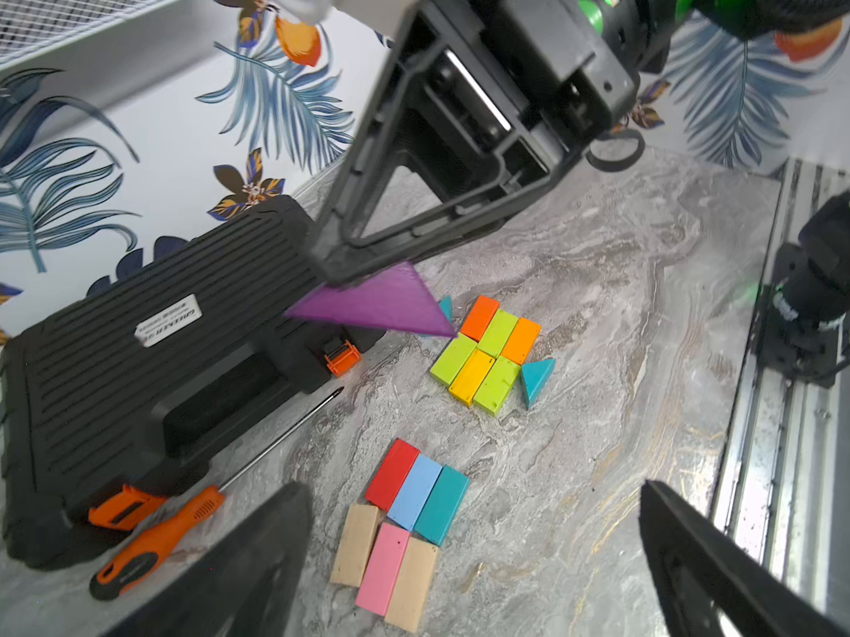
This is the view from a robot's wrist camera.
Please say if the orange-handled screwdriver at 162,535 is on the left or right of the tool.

I'd say left.

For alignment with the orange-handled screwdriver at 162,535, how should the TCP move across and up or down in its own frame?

The gripper should go 297 mm to the left and 250 mm down.

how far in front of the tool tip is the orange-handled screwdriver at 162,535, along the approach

Roughly 145 mm.

